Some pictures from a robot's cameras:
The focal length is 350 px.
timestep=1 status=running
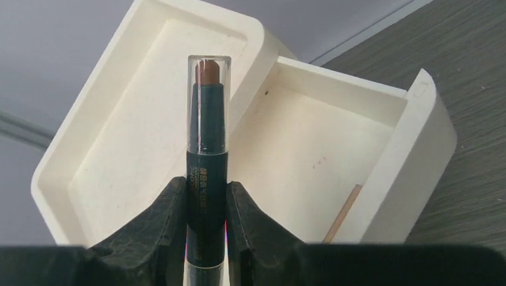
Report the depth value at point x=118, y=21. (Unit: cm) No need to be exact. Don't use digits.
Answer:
Forty-five centimetres
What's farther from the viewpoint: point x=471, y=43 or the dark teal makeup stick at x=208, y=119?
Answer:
Point x=471, y=43
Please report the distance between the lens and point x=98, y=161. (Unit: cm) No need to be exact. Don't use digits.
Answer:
Thirty-seven centimetres
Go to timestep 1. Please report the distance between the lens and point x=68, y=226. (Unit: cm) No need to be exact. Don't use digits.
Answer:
Thirty-three centimetres
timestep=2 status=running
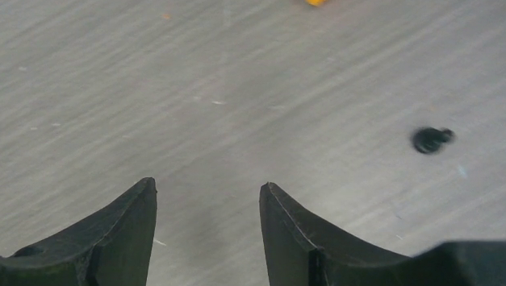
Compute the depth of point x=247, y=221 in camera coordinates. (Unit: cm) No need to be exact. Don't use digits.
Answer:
Twenty-eight centimetres
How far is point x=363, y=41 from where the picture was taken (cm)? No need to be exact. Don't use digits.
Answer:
Thirty centimetres
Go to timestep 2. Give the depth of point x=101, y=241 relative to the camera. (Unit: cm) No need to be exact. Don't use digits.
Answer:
Eight centimetres
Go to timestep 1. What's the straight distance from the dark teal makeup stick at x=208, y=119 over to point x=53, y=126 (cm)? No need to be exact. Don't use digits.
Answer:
Fifty-nine centimetres
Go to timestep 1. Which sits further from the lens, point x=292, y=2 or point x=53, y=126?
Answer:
Point x=53, y=126
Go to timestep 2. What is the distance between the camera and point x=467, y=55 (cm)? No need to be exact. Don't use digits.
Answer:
Thirty centimetres
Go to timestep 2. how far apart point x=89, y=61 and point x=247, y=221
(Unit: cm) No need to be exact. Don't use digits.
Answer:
Twenty centimetres
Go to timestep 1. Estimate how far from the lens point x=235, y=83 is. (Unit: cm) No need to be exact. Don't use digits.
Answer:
Twenty-six centimetres
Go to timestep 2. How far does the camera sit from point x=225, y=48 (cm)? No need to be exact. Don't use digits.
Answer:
Thirty centimetres
